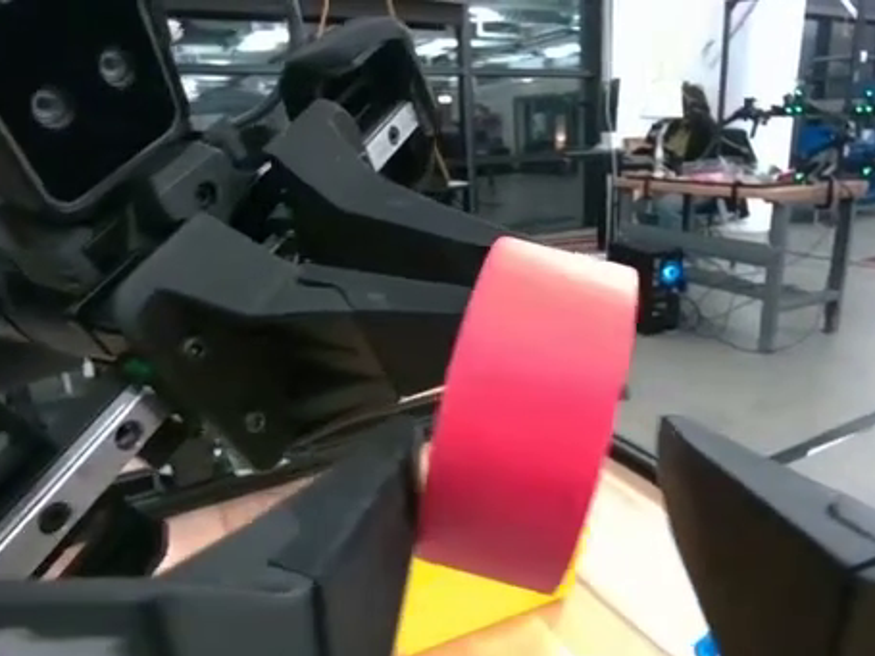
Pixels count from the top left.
| the roll at (527, 414) len (inches) | 2.1 |
| true width of the roll at (527, 414) (inches) | 1.0 |
